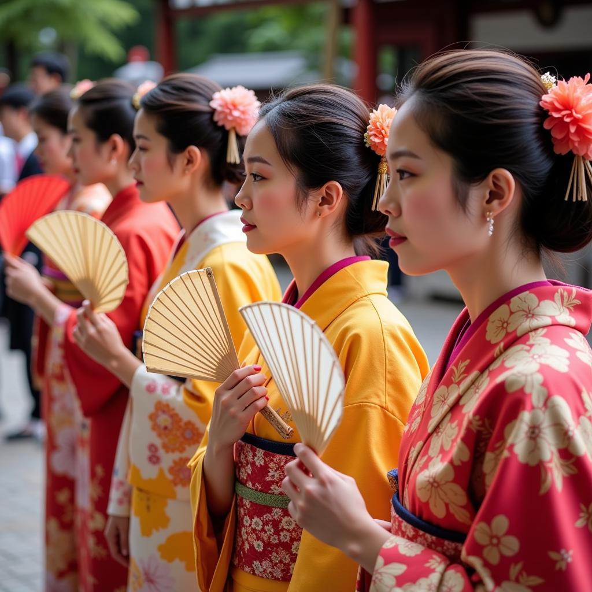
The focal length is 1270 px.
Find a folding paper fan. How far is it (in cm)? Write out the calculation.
Pixel: (194, 335)
Endpoints: (161, 290), (282, 437)
Size in pixels = √((282 - 161)² + (437 - 290)²) = 190 px
True size ≈ 27.7 cm
Depth = focal length × true size / size in pixels = 1270 × 27.7 / 190 = 185.2 cm
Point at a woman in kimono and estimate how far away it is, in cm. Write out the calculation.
Pixel: (52, 335)
Endpoints: (59, 89), (59, 576)
Size in pixels = 576 - 89 = 487 px
True size ≈ 110.2 cm
Depth = focal length × true size / size in pixels = 1270 × 110.2 / 487 = 287.4 cm
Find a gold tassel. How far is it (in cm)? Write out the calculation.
Pixel: (380, 182)
Endpoints: (374, 210), (385, 158)
Size in pixels = √((385 - 374)² + (210 - 158)²) = 53 px
True size ≈ 7.8 cm
Depth = focal length × true size / size in pixels = 1270 × 7.8 / 53 = 186.9 cm
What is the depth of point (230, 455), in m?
1.82
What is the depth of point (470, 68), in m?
1.53
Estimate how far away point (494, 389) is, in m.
1.46
